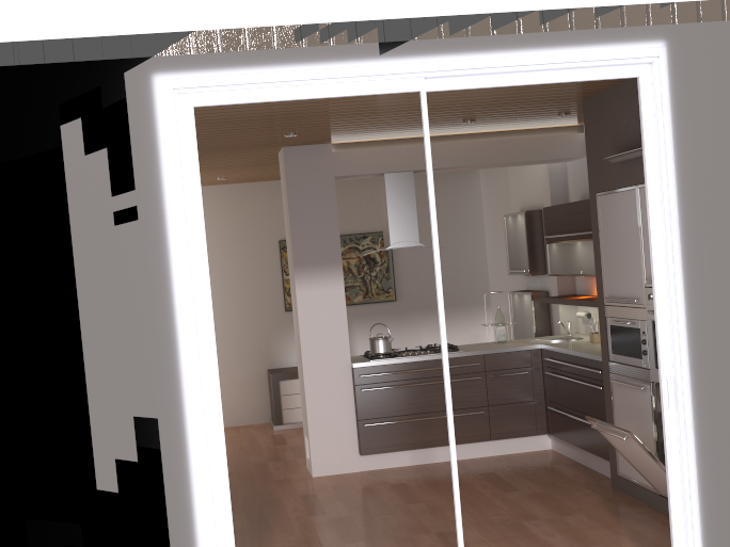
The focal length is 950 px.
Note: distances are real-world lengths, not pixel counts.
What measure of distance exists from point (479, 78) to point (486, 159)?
357 centimetres

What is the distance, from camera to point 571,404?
24.3 feet

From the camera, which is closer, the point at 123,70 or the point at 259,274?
the point at 123,70

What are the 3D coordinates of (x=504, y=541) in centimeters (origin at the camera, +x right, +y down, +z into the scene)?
(83, 159, 563)

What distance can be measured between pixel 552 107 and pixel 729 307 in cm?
270

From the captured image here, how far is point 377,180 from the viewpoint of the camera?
10.8 meters

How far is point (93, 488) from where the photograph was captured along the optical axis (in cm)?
404

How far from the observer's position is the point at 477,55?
4.35 metres

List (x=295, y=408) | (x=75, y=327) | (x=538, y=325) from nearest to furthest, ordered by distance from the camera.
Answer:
(x=75, y=327) < (x=538, y=325) < (x=295, y=408)

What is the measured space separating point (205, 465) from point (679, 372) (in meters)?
2.26

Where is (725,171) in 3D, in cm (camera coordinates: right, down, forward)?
(168, -48, 456)

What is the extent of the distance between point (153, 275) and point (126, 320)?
0.23 meters

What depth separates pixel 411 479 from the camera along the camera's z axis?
7.36m

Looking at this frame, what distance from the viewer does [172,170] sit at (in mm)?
4098

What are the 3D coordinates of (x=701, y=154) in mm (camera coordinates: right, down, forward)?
(1567, -555, 4541)

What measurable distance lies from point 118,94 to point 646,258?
3.44m

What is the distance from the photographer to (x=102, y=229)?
4.05 m

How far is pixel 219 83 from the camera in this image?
13.6ft

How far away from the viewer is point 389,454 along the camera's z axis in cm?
780

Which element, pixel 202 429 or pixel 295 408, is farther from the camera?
pixel 295 408

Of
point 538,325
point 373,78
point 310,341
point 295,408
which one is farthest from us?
point 295,408

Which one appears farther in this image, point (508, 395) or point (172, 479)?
point (508, 395)

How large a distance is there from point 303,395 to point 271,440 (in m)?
1.83
